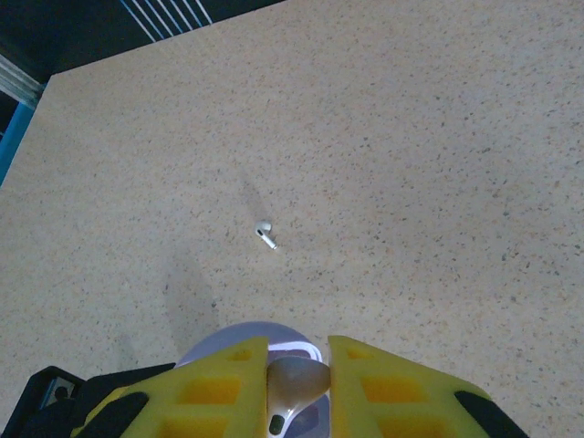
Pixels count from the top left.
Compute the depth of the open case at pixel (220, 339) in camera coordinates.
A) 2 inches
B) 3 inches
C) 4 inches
C)
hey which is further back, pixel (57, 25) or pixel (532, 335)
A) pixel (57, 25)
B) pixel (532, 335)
A)
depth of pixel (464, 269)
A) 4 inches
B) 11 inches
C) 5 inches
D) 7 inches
B)
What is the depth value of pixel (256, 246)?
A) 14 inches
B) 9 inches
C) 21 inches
A)
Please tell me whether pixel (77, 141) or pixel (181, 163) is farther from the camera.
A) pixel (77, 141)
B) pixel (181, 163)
A)
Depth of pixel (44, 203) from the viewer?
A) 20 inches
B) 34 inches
A)
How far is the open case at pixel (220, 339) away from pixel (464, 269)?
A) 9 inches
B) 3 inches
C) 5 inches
A)
